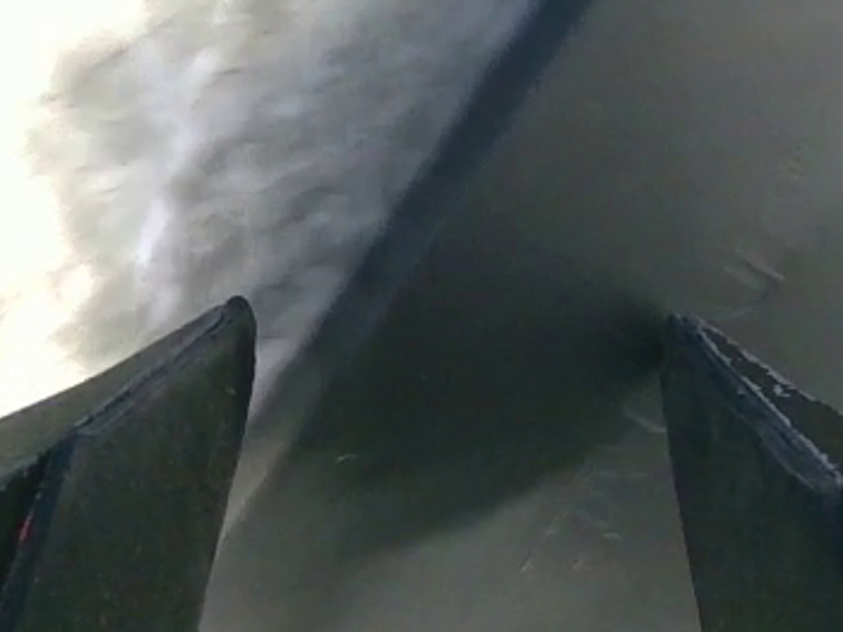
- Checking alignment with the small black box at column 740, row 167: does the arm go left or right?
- right
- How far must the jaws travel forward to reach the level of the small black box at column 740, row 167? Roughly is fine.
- 2 cm
